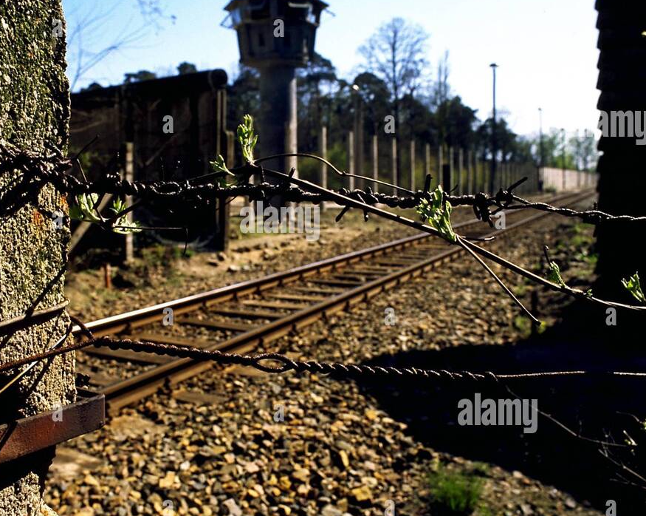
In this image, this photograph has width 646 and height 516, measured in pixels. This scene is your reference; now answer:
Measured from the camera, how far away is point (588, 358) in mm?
7266

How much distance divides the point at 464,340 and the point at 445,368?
1370 mm

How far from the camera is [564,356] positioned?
23.8 ft

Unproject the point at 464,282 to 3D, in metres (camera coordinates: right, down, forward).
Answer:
(2.37, 0.40, 11.52)

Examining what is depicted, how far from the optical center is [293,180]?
4.48 ft

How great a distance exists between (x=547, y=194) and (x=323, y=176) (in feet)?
125

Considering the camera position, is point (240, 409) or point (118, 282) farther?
point (118, 282)

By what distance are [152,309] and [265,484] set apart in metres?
4.01

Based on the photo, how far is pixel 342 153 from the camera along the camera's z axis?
126 ft

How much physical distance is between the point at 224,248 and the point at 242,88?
38.4 m

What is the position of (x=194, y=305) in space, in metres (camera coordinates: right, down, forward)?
(-1.67, 0.62, 8.63)

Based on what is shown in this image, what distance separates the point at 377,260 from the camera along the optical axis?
44.4 ft

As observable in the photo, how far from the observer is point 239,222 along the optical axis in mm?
17361

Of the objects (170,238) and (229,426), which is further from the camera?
(170,238)

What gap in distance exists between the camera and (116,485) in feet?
13.3

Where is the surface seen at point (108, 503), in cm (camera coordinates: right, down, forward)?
(-125, 143, 385)

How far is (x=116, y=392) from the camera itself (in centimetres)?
532

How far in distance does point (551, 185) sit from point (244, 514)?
7821 cm

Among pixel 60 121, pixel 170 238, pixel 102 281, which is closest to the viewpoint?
pixel 60 121

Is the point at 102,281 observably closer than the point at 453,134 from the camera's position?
Yes

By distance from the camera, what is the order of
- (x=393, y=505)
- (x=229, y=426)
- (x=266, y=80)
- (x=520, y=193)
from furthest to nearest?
1. (x=520, y=193)
2. (x=266, y=80)
3. (x=229, y=426)
4. (x=393, y=505)

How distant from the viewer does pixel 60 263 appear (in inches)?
61.6

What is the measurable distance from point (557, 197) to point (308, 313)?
46.0 m
